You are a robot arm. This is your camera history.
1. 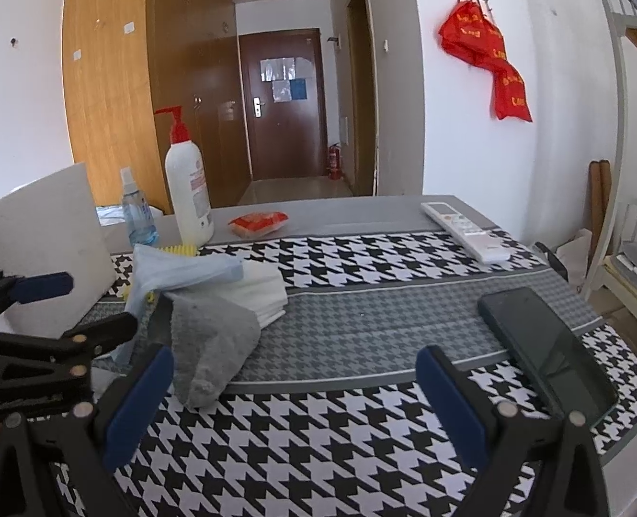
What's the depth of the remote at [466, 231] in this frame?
~35.4 cm

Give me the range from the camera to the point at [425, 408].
~16.6 cm

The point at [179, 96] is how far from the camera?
~143.3 cm

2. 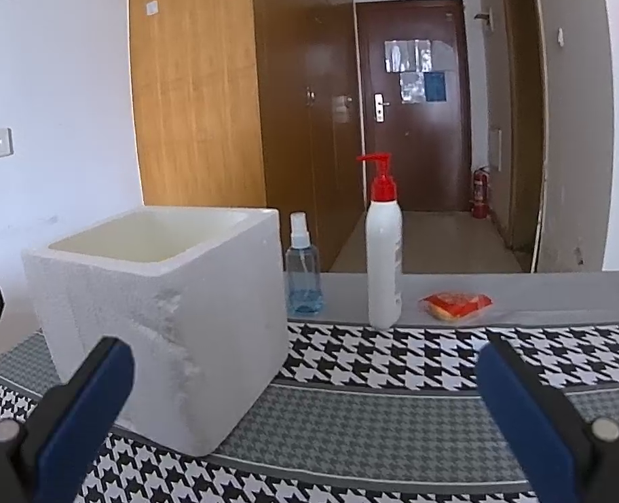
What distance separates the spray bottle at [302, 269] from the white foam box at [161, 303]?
~28.2 cm

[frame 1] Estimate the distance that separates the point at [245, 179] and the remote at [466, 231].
~345.5 cm

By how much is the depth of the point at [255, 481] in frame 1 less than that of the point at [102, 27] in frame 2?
121.2 cm

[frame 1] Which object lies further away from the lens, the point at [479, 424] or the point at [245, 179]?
The point at [245, 179]

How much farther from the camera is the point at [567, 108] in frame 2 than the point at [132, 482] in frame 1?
138.0 cm

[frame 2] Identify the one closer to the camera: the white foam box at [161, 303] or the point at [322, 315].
The white foam box at [161, 303]

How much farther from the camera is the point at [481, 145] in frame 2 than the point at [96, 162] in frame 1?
239.6 cm

